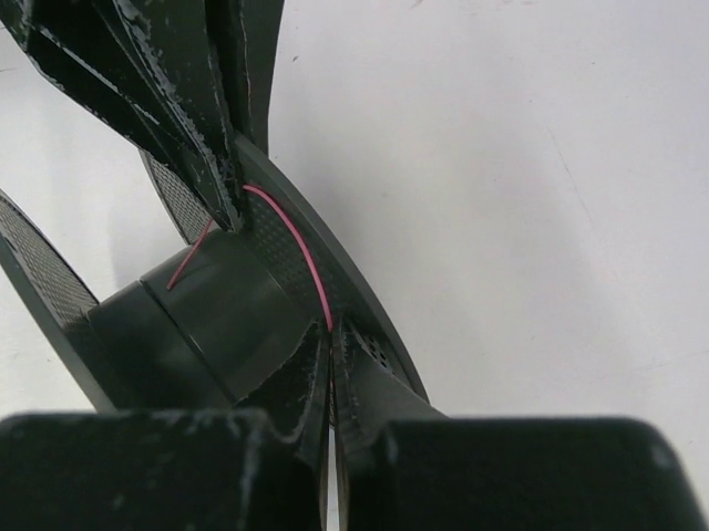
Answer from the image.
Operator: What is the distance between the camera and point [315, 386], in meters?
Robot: roughly 0.089 meters
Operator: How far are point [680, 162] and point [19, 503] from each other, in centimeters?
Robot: roughly 43.9 centimeters
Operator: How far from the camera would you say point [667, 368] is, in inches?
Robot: roughly 12.5 inches
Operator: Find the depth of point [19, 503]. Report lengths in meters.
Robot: roughly 0.028 meters
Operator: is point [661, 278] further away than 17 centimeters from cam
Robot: yes
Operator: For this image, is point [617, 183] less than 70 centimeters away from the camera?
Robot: yes
